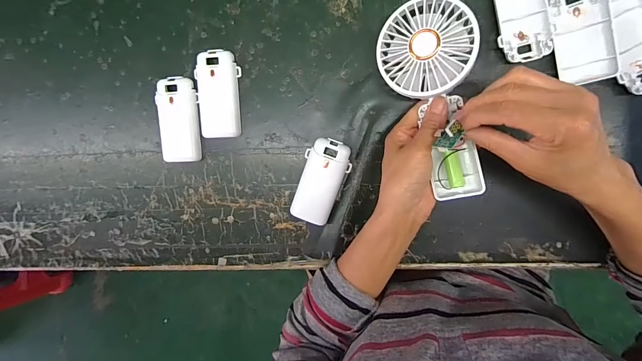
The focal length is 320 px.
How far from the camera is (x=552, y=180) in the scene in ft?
0.837

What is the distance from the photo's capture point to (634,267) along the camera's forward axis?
0.294 m

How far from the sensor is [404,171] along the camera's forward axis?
11.28 inches

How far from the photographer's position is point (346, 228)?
1.183ft

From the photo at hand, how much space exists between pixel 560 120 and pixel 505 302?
7.79 inches

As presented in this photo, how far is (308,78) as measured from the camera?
1.147ft

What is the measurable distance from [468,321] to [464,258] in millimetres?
81

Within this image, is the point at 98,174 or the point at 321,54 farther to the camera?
the point at 98,174

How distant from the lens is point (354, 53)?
34.2 cm

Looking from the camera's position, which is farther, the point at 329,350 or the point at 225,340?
the point at 225,340

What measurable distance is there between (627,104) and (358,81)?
268mm

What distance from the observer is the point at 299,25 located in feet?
1.132

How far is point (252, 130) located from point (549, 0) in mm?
325

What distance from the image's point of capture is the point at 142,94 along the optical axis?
37.2cm

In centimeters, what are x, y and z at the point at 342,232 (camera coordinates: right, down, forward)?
(2.5, 5.8, 36.1)

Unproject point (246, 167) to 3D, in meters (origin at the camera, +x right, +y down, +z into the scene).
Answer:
(-0.086, -0.015, 0.369)

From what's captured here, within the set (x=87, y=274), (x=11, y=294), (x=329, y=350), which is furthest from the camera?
(x=87, y=274)

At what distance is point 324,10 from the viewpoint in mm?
341

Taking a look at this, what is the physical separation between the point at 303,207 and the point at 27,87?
369 mm

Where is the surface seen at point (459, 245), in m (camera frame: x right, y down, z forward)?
(0.154, 0.072, 0.355)

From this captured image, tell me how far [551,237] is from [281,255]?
11.73 inches

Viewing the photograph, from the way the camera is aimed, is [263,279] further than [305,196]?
Yes

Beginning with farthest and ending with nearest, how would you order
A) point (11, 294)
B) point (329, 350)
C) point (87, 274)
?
point (87, 274), point (11, 294), point (329, 350)
